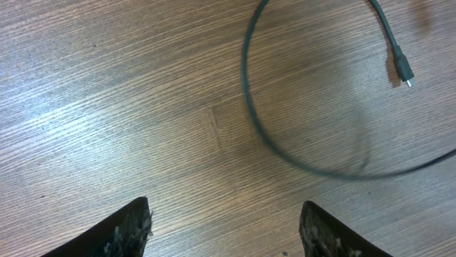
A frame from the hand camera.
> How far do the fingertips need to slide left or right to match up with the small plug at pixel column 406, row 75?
right: 17.4 centimeters
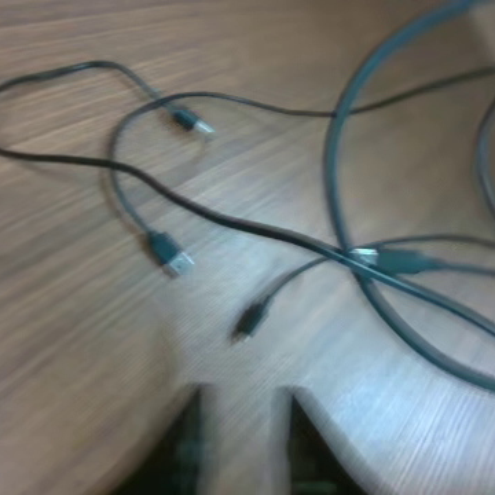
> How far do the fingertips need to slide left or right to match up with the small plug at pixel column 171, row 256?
left: 5.1 centimeters
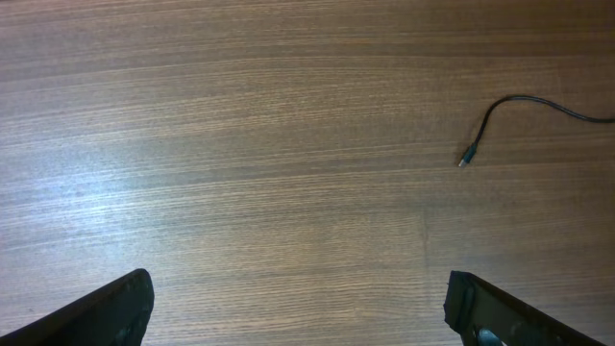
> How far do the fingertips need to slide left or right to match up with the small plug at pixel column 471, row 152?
right: 17.2 centimeters
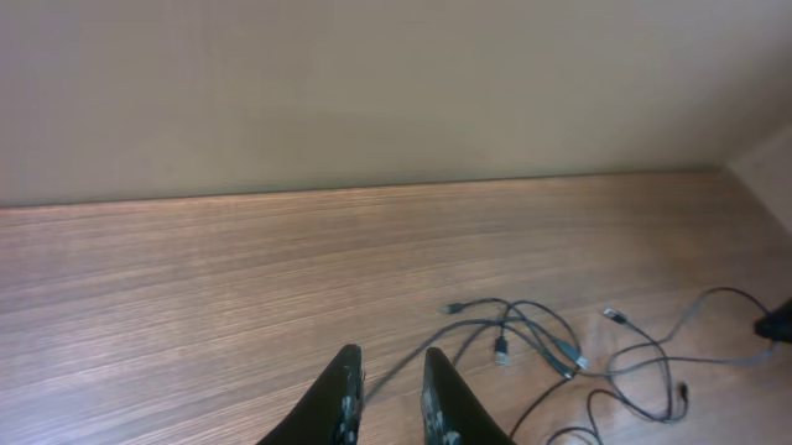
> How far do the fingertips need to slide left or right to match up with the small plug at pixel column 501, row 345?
right: 13.0 centimeters
